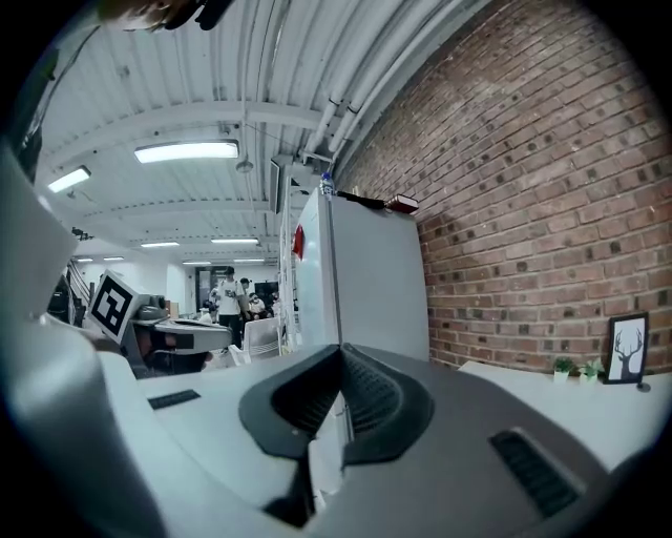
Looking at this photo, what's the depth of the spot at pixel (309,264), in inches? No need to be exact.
25 inches
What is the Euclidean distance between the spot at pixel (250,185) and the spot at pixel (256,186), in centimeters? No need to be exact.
11 centimeters
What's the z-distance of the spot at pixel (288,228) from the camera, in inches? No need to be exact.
40 inches
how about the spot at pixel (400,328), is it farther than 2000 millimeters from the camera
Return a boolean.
false
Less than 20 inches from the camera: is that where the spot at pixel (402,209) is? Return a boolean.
false
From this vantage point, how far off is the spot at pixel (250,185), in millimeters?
2263 millimeters
